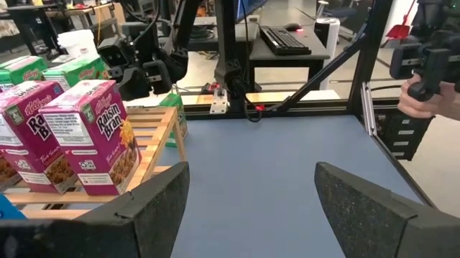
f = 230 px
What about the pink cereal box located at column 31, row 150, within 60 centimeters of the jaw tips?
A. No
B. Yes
B
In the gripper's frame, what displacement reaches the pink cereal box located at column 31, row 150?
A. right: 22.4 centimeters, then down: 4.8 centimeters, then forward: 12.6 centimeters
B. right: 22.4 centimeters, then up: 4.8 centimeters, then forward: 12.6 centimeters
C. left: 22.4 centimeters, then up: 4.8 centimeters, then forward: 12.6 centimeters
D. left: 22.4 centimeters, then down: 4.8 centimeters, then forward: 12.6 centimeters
D
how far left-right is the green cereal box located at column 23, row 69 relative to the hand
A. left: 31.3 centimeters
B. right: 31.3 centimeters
A
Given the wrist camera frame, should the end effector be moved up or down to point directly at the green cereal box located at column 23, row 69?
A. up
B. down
A
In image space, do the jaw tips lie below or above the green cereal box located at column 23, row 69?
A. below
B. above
A
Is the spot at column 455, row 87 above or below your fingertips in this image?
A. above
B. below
A
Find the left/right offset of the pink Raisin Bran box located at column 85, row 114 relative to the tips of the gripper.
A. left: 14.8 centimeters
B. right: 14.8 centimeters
A
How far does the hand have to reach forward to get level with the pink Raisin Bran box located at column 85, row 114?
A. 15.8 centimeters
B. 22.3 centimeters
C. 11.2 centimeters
C
